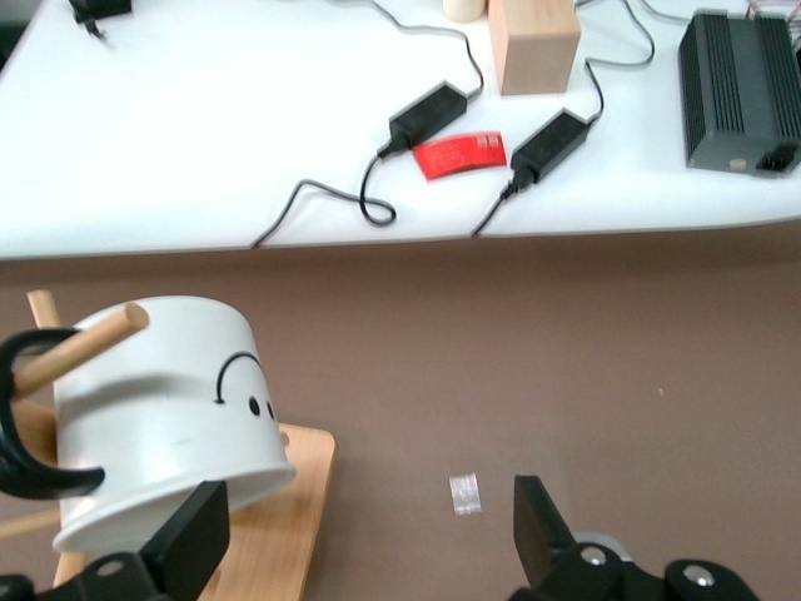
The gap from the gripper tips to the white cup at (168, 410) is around 9 cm.
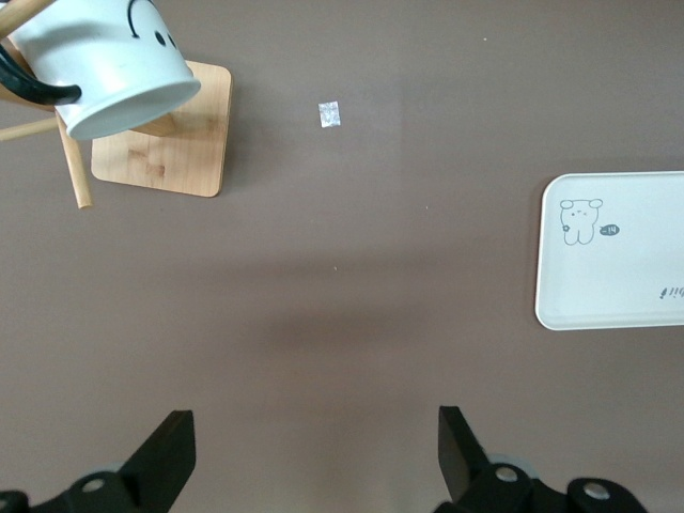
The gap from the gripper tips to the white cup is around 24 cm.
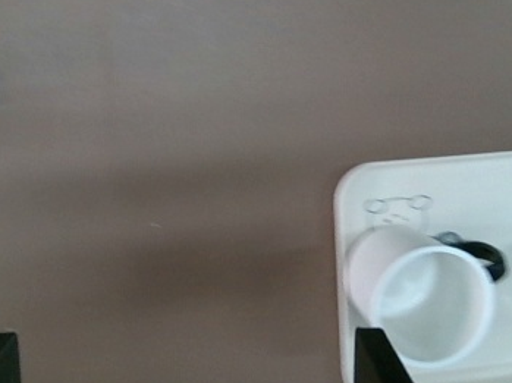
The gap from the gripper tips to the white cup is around 40 cm.
